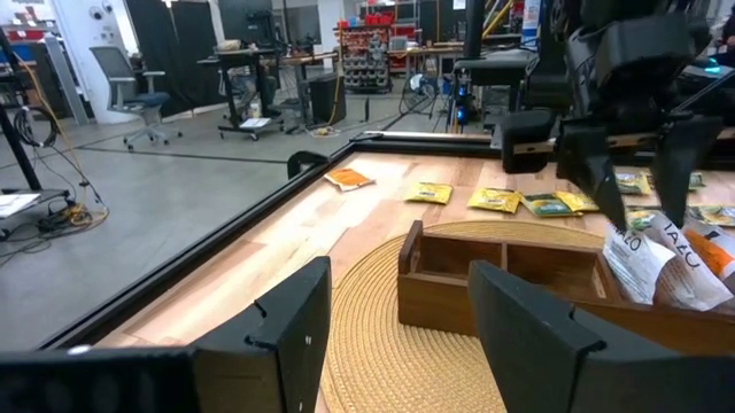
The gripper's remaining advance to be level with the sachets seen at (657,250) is 5in.
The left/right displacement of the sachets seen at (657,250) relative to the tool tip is 8in right.
